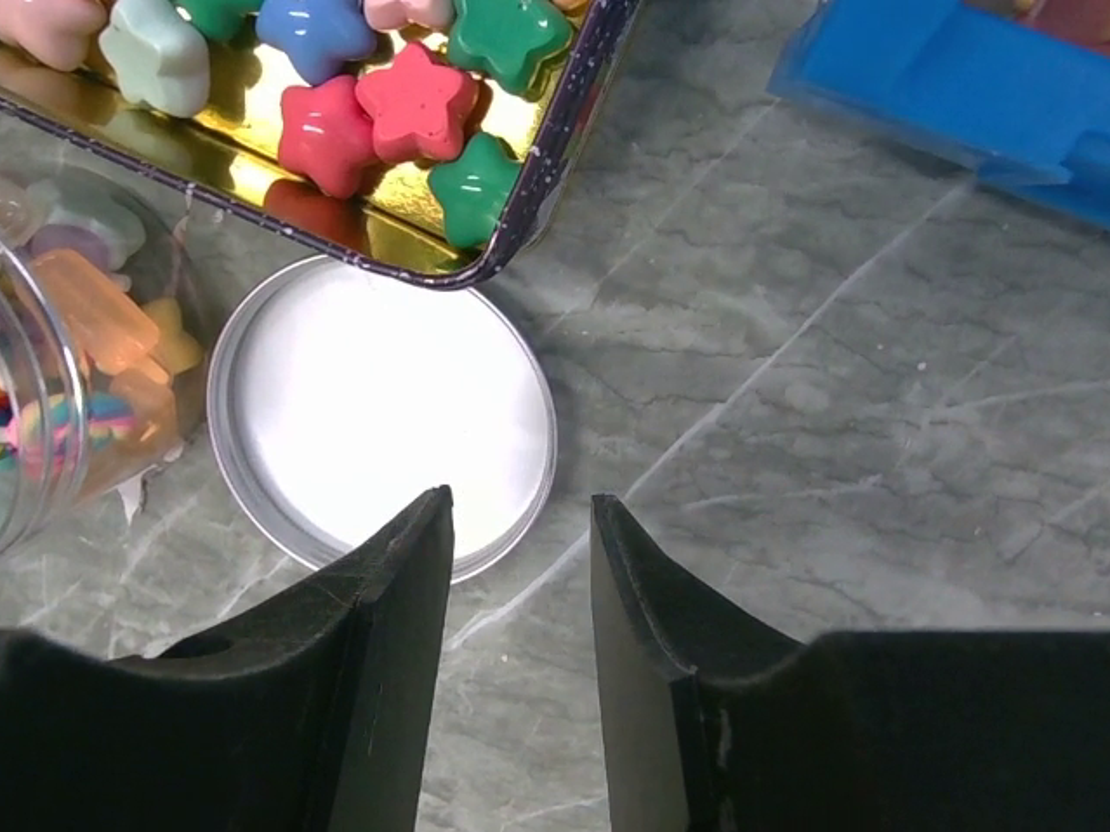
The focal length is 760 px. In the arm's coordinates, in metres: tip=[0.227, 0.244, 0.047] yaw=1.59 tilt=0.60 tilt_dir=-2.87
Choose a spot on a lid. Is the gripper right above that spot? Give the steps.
Lid: pixel (377, 398)
Going straight down, the gripper lands at: (547, 450)
Offset right in the image: about -0.043 m
Offset up in the image: about 0.011 m
Image right, in the arm's axes = (cos(yaw), sin(yaw)) = (cos(1.59), sin(1.59)) = (-0.019, 1.000)
Image up, in the arm's axes = (-sin(yaw), cos(yaw)) = (-1.000, -0.019)
Move = offset right * image right + offset up * image up = -0.043 * (-0.019, 1.000) + 0.011 * (-1.000, -0.019) = (-0.010, -0.043) m
Goal = tip + move = (0.227, 0.244) + (-0.010, -0.043) = (0.217, 0.201) m
Distance to move = sqrt((-0.010)^2 + (-0.043)^2) = 0.044 m
Lined up (within 0.02 m)? 0.044 >= 0.02, so no
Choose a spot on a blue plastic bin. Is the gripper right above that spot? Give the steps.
Blue plastic bin: pixel (1088, 134)
Going straight down, the gripper lands at: (547, 450)
Offset right in the image: about 0.083 m
Offset up in the image: about 0.067 m
Image right, in the arm's axes = (cos(yaw), sin(yaw)) = (cos(1.59), sin(1.59)) = (-0.019, 1.000)
Image up, in the arm's axes = (-sin(yaw), cos(yaw)) = (-1.000, -0.019)
Move = offset right * image right + offset up * image up = 0.083 * (-0.019, 1.000) + 0.067 * (-1.000, -0.019) = (-0.069, 0.082) m
Goal = tip + move = (0.227, 0.244) + (-0.069, 0.082) = (0.158, 0.326) m
Distance to move = sqrt((-0.069)^2 + 0.082^2) = 0.107 m
Lined up (within 0.02 m)? 0.107 >= 0.02, so no
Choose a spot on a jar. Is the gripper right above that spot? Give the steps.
Jar: pixel (54, 348)
Going straight down, the gripper lands at: (547, 450)
Offset right in the image: about -0.086 m
Offset up in the image: about 0.032 m
Image right, in the arm's axes = (cos(yaw), sin(yaw)) = (cos(1.59), sin(1.59)) = (-0.019, 1.000)
Image up, in the arm's axes = (-sin(yaw), cos(yaw)) = (-1.000, -0.019)
Move = offset right * image right + offset up * image up = -0.086 * (-0.019, 1.000) + 0.032 * (-1.000, -0.019) = (-0.030, -0.087) m
Goal = tip + move = (0.227, 0.244) + (-0.030, -0.087) = (0.197, 0.157) m
Distance to move = sqrt((-0.030)^2 + (-0.087)^2) = 0.092 m
Lined up (within 0.02 m)? 0.092 >= 0.02, so no
